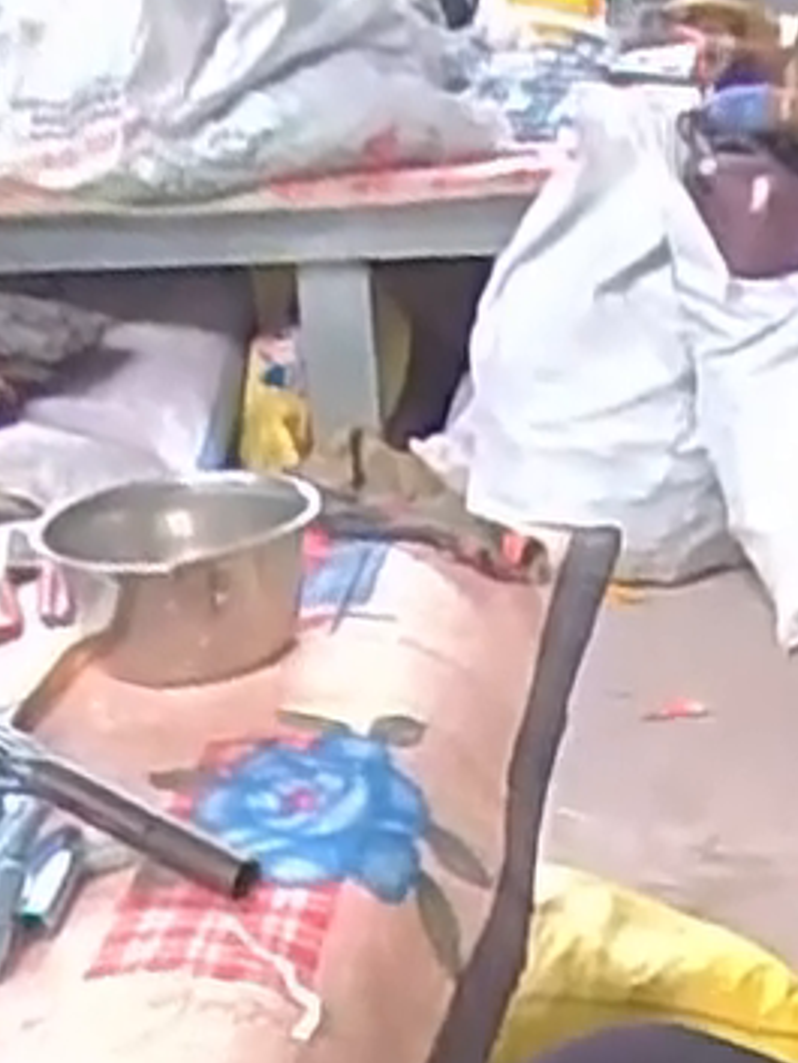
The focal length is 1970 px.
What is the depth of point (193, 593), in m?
0.832
